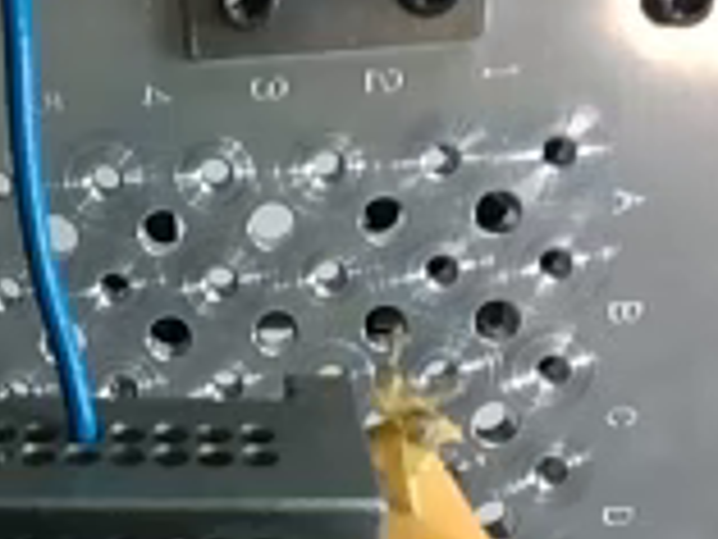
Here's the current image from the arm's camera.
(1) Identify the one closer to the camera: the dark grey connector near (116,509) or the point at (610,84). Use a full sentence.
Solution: Between the dark grey connector near (116,509) and the point at (610,84), the lens is nearest to the dark grey connector near (116,509).
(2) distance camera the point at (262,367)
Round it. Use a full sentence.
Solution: Relative to the camera, the point at (262,367) sits at a depth of 26 cm.
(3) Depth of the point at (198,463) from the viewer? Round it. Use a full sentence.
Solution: Along the camera's viewing axis, the point at (198,463) is 12 cm out.
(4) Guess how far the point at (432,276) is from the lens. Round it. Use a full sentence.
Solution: The depth of the point at (432,276) is 26 cm.
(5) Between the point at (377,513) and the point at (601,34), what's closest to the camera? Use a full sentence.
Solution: Comparing the point at (377,513) with the point at (601,34), the nearer to the camera is the point at (377,513).
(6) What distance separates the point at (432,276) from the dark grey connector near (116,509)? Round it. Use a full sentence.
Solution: The dark grey connector near (116,509) lies at a distance from the point at (432,276) of about 15 cm.
